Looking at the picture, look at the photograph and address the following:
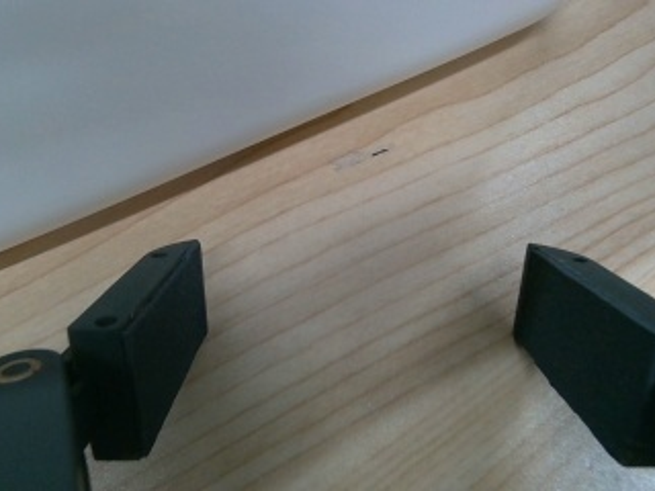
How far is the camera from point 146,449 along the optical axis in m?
0.07

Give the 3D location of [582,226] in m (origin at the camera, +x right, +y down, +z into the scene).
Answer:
(0.069, -0.005, 0.121)

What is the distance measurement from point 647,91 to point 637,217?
53 millimetres

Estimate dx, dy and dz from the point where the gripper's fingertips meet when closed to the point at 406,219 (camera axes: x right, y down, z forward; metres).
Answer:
(0.014, -0.014, 0.007)

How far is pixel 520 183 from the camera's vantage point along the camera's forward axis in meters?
0.13

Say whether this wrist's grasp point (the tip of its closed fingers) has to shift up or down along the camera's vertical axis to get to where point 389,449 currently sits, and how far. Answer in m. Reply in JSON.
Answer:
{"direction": "down", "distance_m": 0.036}

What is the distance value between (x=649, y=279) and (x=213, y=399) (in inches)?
4.39

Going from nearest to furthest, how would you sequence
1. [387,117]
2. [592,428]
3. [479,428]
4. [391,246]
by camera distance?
[592,428] → [479,428] → [391,246] → [387,117]

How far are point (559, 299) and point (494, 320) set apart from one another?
3.2 cm

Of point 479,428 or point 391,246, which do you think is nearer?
point 479,428

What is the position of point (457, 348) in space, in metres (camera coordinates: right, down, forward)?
(0.030, 0.024, 0.104)

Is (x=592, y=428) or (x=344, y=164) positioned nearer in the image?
(x=592, y=428)

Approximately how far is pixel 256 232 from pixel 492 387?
0.07m

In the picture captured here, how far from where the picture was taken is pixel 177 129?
107mm

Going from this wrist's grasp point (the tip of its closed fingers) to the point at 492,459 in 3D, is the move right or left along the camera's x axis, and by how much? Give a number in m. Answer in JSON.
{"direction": "right", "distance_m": 0.028}

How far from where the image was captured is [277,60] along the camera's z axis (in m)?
0.11

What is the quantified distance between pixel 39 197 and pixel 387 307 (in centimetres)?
8.6

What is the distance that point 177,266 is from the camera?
0.08 metres

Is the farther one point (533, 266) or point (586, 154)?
point (586, 154)

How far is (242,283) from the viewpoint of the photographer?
11.1cm

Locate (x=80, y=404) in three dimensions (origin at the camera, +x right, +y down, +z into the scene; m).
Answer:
(-0.036, 0.023, 0.063)

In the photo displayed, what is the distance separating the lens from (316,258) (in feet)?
0.38

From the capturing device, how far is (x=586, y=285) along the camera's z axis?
7.1cm

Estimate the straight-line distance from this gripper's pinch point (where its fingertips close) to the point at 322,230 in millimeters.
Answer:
15

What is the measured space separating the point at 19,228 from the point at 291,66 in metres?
0.08

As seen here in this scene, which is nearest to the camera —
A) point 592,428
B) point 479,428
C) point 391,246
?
point 592,428

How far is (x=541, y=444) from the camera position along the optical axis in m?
0.10
